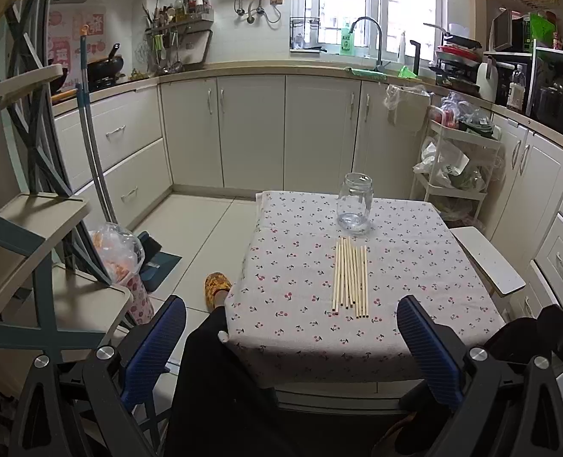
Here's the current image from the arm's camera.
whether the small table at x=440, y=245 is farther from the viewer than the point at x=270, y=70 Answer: no
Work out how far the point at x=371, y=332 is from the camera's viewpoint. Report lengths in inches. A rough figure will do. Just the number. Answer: 15
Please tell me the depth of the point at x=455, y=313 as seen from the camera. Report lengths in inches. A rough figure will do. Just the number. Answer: 16
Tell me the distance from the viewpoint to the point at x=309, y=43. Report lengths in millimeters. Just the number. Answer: 1507
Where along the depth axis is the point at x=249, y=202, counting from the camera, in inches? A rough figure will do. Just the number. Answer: 63
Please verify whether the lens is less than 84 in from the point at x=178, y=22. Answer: yes
